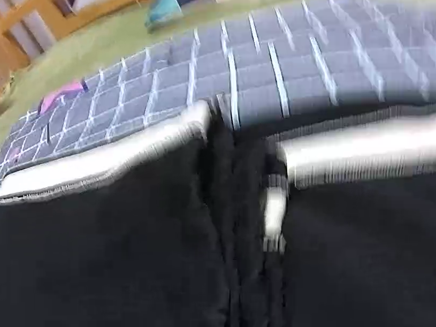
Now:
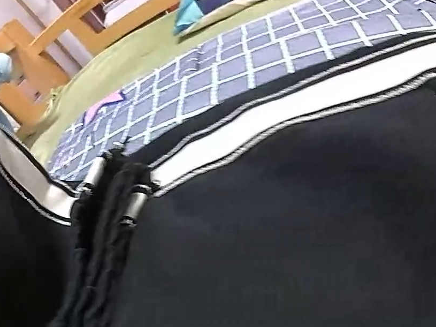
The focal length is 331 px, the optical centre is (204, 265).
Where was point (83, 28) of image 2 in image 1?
[51, 10]
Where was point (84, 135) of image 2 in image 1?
[38, 125]
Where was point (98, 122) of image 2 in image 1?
[54, 112]
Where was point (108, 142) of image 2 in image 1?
[65, 137]
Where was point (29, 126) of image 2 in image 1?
out of view
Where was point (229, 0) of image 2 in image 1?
out of view
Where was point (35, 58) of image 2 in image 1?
out of view
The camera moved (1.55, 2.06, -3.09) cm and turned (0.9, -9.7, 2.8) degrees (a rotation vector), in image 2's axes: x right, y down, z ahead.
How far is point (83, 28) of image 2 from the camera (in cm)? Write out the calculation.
Same point in image 1: (51, 10)
Lens distortion: too large to triangulate
Estimated depth ≈ 85.7 cm
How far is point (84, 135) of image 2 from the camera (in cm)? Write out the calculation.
Same point in image 1: (38, 125)
Lens distortion: too large to triangulate
Estimated depth ≈ 52.0 cm
